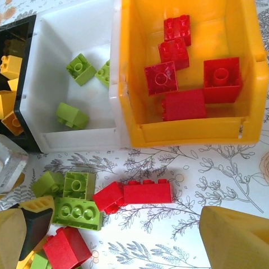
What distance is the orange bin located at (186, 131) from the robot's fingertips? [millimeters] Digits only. 146
